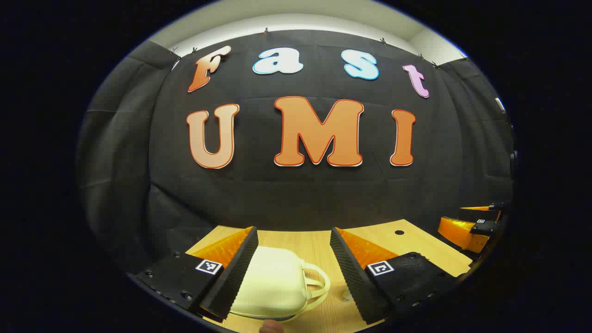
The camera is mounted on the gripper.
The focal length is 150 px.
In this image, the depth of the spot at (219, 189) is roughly 0.67 m.
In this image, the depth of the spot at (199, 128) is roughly 0.60 m.
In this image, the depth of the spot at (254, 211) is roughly 0.69 m.
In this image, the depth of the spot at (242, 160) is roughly 0.64 m.
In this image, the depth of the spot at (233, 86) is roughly 0.57 m.
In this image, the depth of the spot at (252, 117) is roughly 0.60 m.
